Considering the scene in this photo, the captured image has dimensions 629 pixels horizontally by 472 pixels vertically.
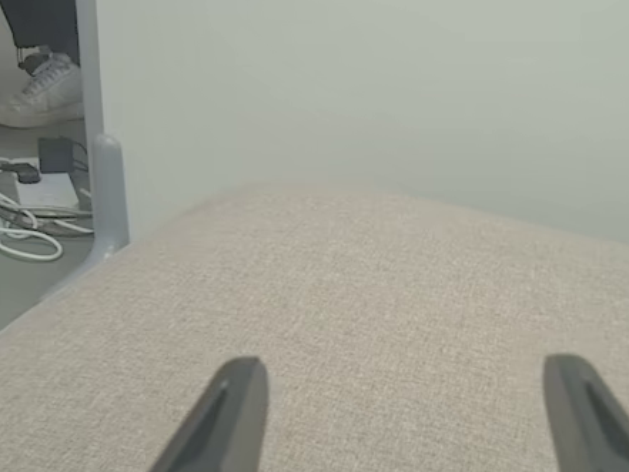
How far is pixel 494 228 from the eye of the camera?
1.618 feet

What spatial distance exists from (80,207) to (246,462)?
1.325m

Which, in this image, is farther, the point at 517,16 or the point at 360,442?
the point at 517,16

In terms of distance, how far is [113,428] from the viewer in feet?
0.920

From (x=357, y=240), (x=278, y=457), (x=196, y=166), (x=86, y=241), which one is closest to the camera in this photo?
(x=278, y=457)

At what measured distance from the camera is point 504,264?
1.407ft

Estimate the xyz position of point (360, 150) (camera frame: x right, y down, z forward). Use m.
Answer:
(0.056, -0.099, 0.841)

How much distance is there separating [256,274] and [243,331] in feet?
0.216

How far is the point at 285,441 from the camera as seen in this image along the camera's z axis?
0.892ft

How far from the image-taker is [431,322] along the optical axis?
353 millimetres

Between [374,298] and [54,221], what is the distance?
1052mm

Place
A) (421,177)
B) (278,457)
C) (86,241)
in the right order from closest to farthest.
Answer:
(278,457) → (421,177) → (86,241)

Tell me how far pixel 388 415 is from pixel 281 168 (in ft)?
2.057

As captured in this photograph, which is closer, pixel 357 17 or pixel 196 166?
pixel 357 17

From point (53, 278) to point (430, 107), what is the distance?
0.680 metres

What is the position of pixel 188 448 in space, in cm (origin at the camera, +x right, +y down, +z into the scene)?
(-1.5, 2.6, 8.7)

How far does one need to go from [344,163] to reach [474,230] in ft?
1.256

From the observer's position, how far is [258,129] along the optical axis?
2.891ft

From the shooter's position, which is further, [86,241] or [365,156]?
[86,241]

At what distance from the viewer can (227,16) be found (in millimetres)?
848

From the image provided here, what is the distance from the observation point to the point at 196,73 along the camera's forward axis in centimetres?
88.9

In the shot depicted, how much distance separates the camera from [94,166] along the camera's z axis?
101.3 cm

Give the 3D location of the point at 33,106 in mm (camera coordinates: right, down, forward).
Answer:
(-647, -296, 1792)
